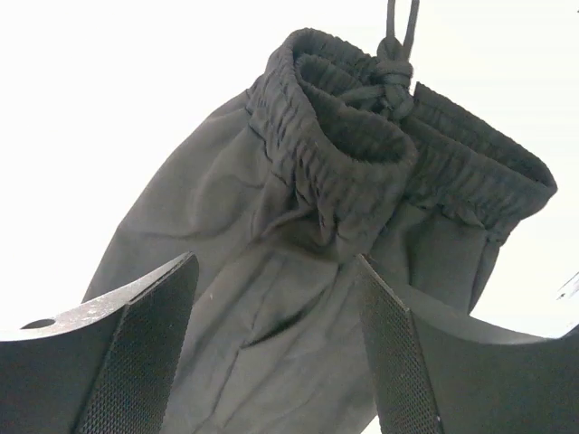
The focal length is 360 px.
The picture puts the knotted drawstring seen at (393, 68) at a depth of 18.1cm.
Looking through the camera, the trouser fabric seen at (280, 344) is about 24.4cm away.
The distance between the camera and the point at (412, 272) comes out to 21.6cm.
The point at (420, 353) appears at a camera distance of 7.7cm.
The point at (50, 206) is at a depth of 25.8cm.
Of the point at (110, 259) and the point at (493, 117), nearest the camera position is the point at (493, 117).
